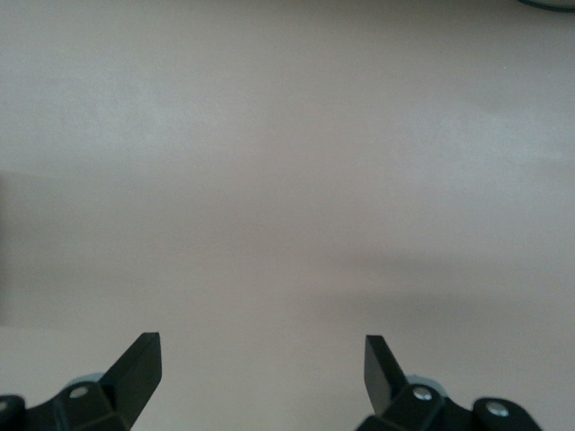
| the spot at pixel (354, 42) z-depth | 533 mm |
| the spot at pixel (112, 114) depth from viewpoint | 533 mm |
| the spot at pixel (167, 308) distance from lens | 576 mm |
